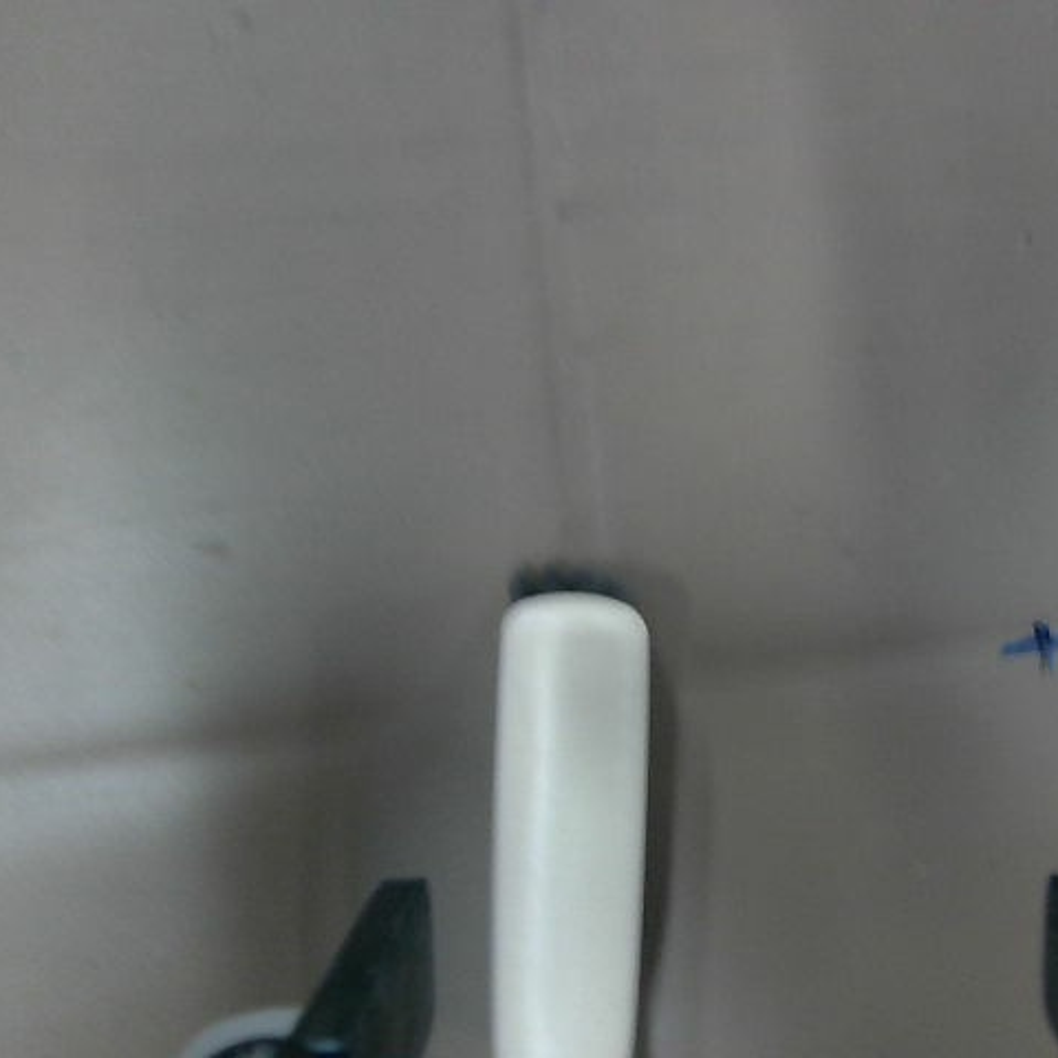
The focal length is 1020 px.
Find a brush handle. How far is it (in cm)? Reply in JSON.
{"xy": [569, 737], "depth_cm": 26.5}
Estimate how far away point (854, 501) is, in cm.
33.1
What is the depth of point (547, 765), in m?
0.264
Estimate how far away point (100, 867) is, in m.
0.301
